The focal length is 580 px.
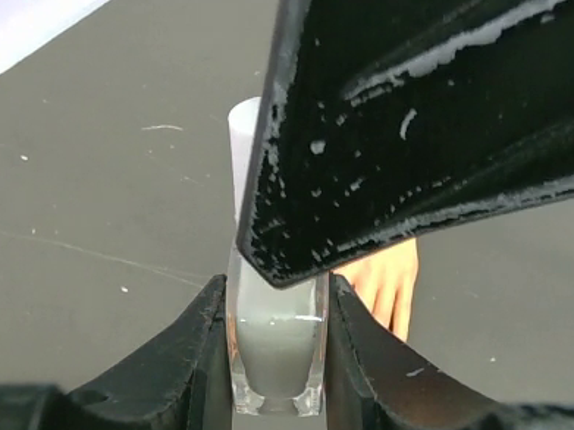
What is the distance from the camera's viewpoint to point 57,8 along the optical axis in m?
0.666

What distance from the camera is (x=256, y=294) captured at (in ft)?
0.365

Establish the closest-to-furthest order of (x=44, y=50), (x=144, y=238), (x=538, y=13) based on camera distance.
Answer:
1. (x=538, y=13)
2. (x=144, y=238)
3. (x=44, y=50)

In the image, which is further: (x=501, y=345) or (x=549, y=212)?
(x=549, y=212)

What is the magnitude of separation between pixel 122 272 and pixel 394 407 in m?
0.435

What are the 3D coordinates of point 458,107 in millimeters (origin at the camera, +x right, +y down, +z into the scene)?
(21, -13, 71)

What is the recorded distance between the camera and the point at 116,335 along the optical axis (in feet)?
1.467

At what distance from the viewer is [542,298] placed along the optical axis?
463 mm

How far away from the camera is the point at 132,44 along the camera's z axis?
0.646m

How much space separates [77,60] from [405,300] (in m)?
0.443

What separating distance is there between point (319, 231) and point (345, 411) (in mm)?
27

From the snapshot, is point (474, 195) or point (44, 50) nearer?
point (474, 195)

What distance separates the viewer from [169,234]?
0.501 meters

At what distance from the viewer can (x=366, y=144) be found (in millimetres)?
76

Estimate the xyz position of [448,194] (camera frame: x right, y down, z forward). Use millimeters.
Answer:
(22, -3, 78)

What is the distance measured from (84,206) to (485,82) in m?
0.496

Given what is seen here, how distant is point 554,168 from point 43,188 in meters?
0.527

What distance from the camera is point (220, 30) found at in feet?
2.161

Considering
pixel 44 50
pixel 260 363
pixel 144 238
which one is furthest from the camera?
pixel 44 50

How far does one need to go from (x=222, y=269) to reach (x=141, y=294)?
0.069 meters

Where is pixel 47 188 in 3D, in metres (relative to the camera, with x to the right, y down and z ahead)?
(-0.223, -0.025, 0.529)

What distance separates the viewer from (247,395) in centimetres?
12.0

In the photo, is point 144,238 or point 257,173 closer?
point 257,173
